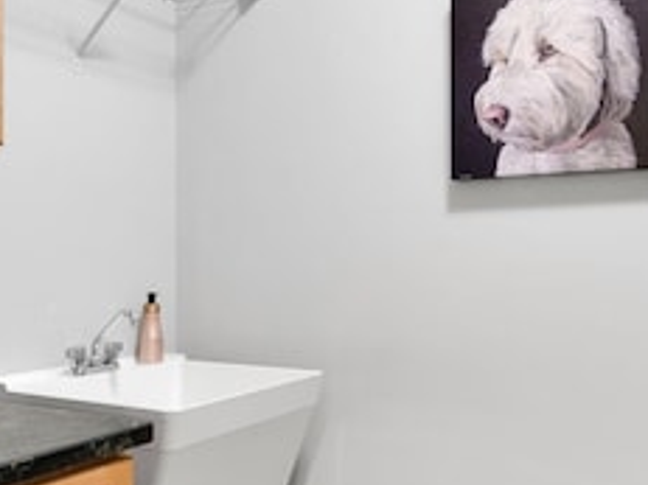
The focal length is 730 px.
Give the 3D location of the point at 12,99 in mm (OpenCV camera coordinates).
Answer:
(-750, -339, 1784)

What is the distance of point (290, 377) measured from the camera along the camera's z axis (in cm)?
192

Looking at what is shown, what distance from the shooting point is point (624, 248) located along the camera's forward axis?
168cm

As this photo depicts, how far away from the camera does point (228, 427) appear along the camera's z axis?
1.56m

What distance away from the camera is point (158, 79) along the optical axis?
2.24 m

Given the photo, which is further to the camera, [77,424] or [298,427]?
[298,427]

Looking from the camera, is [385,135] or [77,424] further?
[385,135]

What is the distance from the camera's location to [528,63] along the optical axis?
1771 mm

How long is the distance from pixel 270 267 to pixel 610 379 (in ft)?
3.16

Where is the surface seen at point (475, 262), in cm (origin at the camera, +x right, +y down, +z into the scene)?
(38, 5, 184)

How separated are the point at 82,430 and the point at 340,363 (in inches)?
38.1

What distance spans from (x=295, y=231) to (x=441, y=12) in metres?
0.70

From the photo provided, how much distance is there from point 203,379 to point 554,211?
1.03 m

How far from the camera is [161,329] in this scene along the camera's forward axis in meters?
2.13

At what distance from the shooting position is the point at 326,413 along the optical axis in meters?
2.03

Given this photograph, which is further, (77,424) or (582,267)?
(582,267)

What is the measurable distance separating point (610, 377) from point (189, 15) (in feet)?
5.23

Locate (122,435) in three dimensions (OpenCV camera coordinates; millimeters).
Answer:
(-321, 310, 1152)

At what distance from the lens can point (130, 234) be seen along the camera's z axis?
2.12 meters

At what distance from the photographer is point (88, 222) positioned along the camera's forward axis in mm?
1977

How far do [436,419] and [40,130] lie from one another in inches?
48.9
